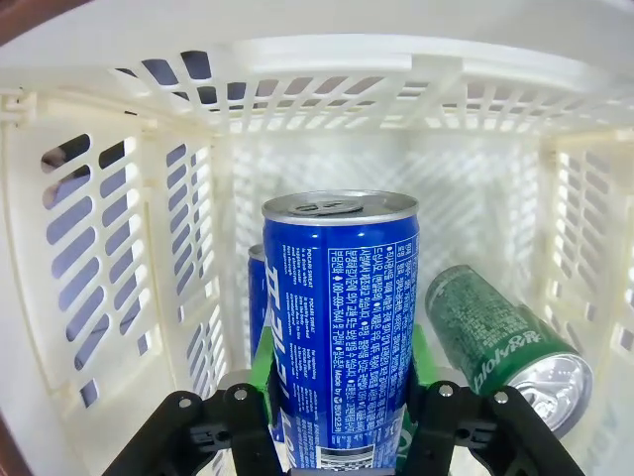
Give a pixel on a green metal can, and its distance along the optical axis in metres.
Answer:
[505, 337], 0.131 metres

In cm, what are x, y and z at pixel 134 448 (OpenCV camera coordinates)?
(-4.7, 5.3, 7.4)

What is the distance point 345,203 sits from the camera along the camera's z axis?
0.111 metres

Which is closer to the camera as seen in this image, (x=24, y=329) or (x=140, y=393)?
(x=24, y=329)

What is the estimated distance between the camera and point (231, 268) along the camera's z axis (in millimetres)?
244

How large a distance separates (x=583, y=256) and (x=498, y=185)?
7.5cm

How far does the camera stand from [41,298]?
85 mm

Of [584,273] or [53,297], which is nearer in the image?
[53,297]

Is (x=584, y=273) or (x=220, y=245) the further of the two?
(x=220, y=245)

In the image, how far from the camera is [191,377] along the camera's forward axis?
191 mm

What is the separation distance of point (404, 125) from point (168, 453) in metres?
0.197

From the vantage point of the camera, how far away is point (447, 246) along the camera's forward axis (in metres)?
0.232

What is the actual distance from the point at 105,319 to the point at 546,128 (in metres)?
0.246

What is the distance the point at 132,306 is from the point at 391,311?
107 mm

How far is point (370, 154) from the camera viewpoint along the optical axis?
22.3 cm

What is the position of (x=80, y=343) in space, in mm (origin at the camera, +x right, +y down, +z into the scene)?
(-82, 35, 103)

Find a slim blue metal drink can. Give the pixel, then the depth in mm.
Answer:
(339,327), 102 mm

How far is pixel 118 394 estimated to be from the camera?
4.82 inches

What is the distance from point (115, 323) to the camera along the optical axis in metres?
0.126
